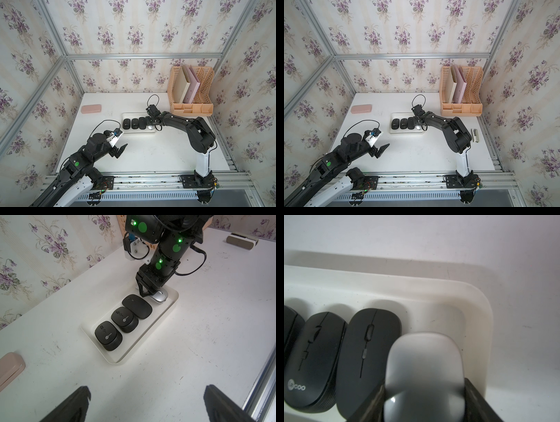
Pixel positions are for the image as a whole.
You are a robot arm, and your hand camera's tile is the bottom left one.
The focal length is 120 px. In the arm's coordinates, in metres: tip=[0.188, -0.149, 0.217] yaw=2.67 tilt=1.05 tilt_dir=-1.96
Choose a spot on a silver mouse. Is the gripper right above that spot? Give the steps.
Silver mouse: pixel (161, 297)
Where the gripper would land: (161, 401)
Gap right in the image: about 0.017 m
Gap up in the image: about 0.247 m
Image right, in the arm's axes = (cos(yaw), sin(yaw)) = (cos(2.67), sin(2.67)) = (-0.891, 0.454)
Image up, in the arm's axes = (-sin(yaw), cos(yaw)) = (-0.454, -0.891)
Move = gap right * image right + gap up * image up = 0.017 * (-0.891, 0.454) + 0.247 * (-0.454, -0.891) = (-0.127, -0.212) m
Goal = tip + move = (0.188, -0.149) + (-0.127, -0.212) = (0.061, -0.361) m
Length of the move = sqrt((-0.127)^2 + (-0.212)^2) = 0.247 m
Lined up (within 0.02 m)? 0.247 >= 0.02, so no
